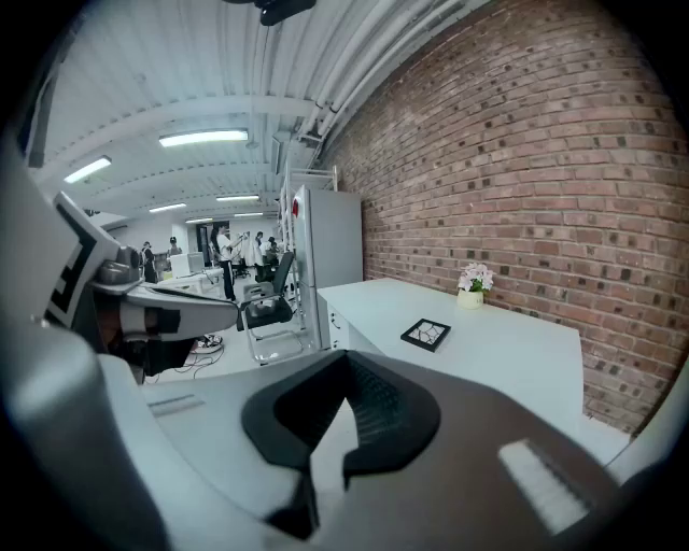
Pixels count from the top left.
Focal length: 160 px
Input: For the log: distance between the spot at pixel (395,129) and the spot at pixel (252,307)?
1: 1.2 m 2: 1.9 m
Output: 2
Input: Measure the spot at pixel (486,264) to the spot at pixel (249,138), straight line.
1: 1.8 m 2: 4.0 m 3: 2.7 m 4: 1.2 m
Output: 3
Input: Estimate, in the real 3D scene, the distance from the spot at pixel (272,345) to the spot at pixel (348,316).
1: 1.4 m 2: 0.7 m
Output: 1
Input: distance from camera to the spot at pixel (252,307)?
1: 1.3 m 2: 1.9 m
Output: 1
Input: Looking at this photo, what's the depth of the spot at pixel (348,316)?
1: 2.4 m 2: 0.6 m 3: 0.3 m 4: 1.2 m
Output: 2
Input: How far from the camera would you say the spot at pixel (395,129) is?
1: 0.6 m 2: 2.6 m 3: 1.0 m 4: 1.6 m
Output: 3
Input: Find out if the spot at pixel (272,345) is farther than 2 m from the camera
1: Yes 2: No
Output: 2
Input: Estimate the camera's range to the spot at pixel (250,171).
1: 6.1 m 2: 13.2 m 3: 28.5 m 4: 2.8 m
Output: 4
